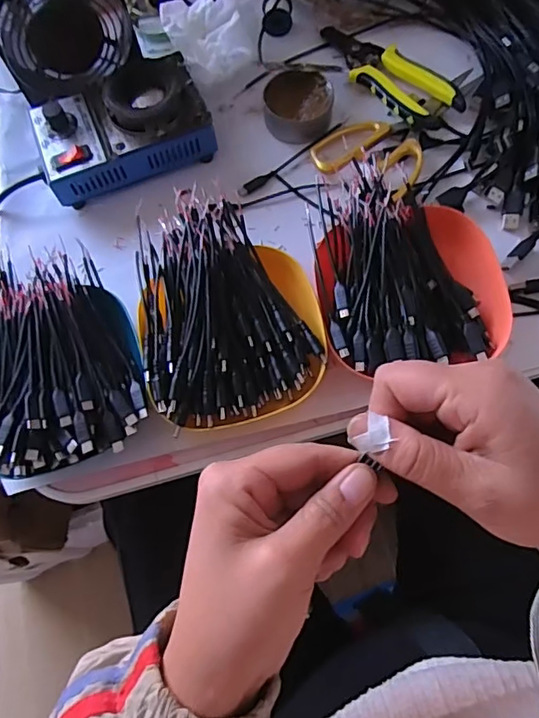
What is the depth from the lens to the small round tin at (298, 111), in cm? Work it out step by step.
Edge pixels: (298, 69), (298, 144)
True span across the view ≈ 7.0 cm
Span in pixels = 144 - 69 = 75 px
Focal length ≈ 530 px
Distance from the camera = focal length × true span / span in pixels = 530 × 7.0 / 75 = 49.5 cm
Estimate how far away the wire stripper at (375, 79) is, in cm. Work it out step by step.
Edge pixels: (324, 27), (463, 112)
True span across the view ≈ 15.4 cm
Span in pixels = √((463 - 324)² + (112 - 27)²) = 163 px
Distance from the camera = focal length × true span / span in pixels = 530 × 15.4 / 163 = 50.1 cm
